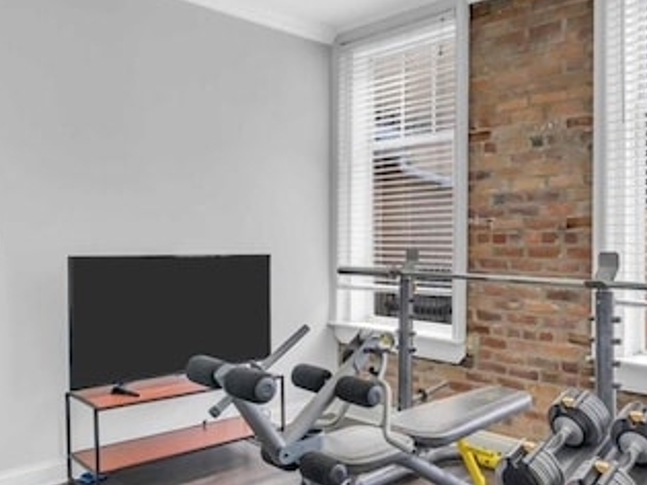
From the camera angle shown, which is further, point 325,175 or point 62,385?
point 325,175

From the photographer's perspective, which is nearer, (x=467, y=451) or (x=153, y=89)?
(x=467, y=451)

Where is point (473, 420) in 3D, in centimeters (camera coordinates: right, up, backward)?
(59, -69, -245)

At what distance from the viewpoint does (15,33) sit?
3380 millimetres

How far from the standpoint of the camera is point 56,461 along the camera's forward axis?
11.5 feet

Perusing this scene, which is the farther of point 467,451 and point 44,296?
point 44,296

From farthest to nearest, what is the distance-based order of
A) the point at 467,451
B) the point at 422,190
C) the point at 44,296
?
the point at 422,190 > the point at 44,296 > the point at 467,451

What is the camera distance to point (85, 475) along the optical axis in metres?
3.45

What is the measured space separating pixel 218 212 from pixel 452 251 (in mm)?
1441

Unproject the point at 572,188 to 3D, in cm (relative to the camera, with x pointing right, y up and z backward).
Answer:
(128, 28, -317)

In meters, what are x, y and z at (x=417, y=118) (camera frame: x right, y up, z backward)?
(0.62, 0.79, -4.09)

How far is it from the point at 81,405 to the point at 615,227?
9.41ft

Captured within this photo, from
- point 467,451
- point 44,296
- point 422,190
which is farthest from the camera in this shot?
point 422,190

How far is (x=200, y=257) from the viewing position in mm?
3737

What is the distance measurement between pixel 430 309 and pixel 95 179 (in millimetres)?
2068

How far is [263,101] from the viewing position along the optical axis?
4.27 meters

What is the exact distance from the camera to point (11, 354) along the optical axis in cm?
339

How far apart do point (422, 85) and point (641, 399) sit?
2.29 meters

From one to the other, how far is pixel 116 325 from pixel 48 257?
47cm

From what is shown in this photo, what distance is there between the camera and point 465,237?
3.70 meters

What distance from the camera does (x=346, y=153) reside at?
4.53 metres

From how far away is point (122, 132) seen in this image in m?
3.69

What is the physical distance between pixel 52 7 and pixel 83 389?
191 cm
